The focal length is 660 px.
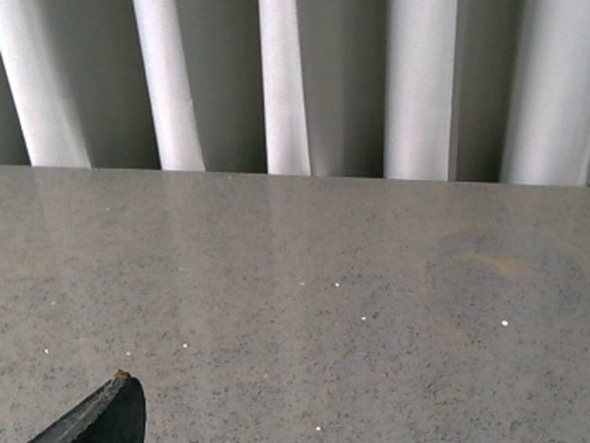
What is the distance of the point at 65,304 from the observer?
53.6cm

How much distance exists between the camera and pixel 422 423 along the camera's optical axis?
407 millimetres

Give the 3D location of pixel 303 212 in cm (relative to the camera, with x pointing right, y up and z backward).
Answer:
(0.9, 0.9, -67.3)

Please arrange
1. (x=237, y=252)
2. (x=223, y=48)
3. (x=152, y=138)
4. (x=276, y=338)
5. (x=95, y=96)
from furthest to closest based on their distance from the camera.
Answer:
(x=152, y=138) > (x=95, y=96) > (x=223, y=48) > (x=237, y=252) > (x=276, y=338)

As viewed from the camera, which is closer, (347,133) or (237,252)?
(237,252)

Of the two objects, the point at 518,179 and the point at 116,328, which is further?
the point at 518,179

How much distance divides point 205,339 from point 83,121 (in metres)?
0.35

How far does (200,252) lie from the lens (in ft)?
1.99

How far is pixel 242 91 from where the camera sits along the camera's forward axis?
2.341 ft

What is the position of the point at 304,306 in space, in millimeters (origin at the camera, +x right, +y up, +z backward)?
(8, -68, -522)

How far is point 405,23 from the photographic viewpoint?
2.084 ft

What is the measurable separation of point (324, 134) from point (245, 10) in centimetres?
14.5

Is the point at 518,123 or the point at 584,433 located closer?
the point at 584,433

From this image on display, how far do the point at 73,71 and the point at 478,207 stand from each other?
43.8 centimetres

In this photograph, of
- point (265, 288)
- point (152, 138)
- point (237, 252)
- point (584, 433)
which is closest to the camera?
point (584, 433)

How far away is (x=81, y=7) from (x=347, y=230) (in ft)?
1.13

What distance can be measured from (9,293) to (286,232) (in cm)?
24.5

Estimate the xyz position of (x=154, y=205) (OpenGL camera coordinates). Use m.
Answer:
(-0.143, 0.015, -0.691)

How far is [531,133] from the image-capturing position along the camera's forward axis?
68.4cm

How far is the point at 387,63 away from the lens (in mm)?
674

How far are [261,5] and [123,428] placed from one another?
0.58 metres

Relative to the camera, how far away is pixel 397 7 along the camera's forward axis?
63.4 cm

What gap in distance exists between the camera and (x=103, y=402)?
0.09 m
